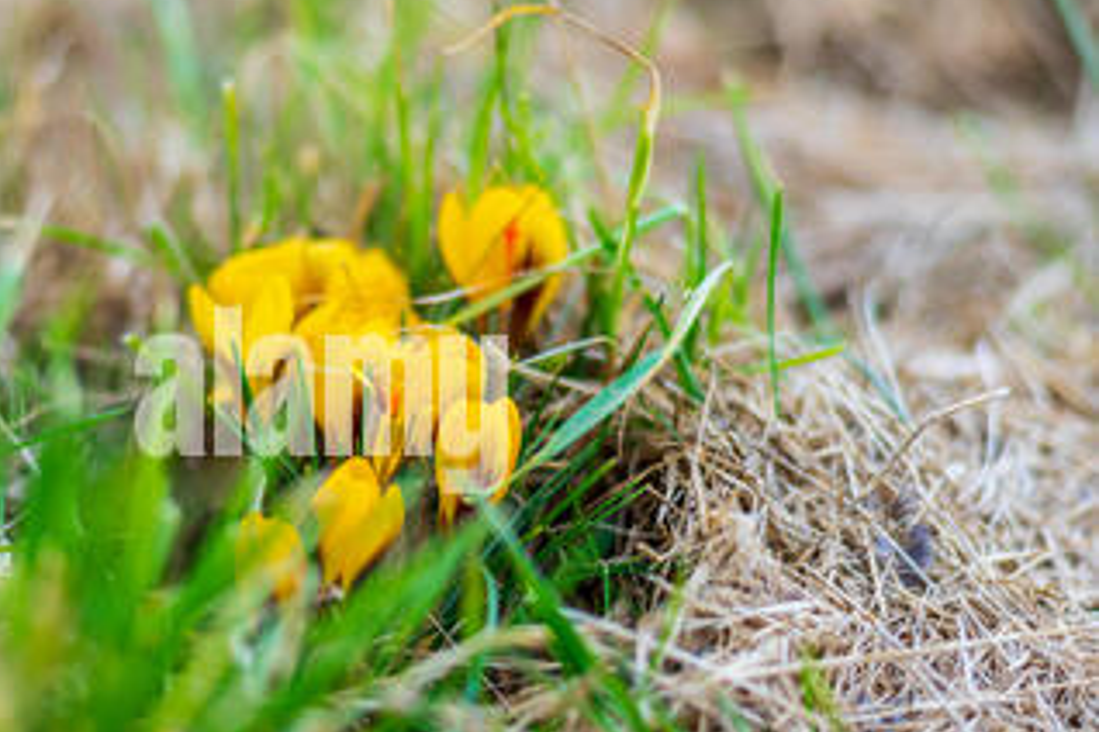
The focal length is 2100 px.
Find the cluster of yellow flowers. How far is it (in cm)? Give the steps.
Location: (385, 374)
Endpoints: (247, 571), (506, 188)
Size in the image = sqrt((506 - 247)^2 + (571 - 188)^2) = 462 px
Physical size ≈ 9.4 cm
Depth = focal length * physical size / size in the image = 2100 * 9.4 / 462 = 42.7 cm
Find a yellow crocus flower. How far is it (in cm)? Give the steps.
Location: (506, 246)
Endpoints: (461, 195), (544, 309)
Size in the image = sqrt((544 - 461)^2 + (309 - 195)^2) = 141 px
Physical size ≈ 3.0 cm
Depth = focal length * physical size / size in the image = 2100 * 3.0 / 141 = 44.7 cm
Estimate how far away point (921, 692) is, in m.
0.408
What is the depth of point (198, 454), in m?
0.447
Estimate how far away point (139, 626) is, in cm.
35.2
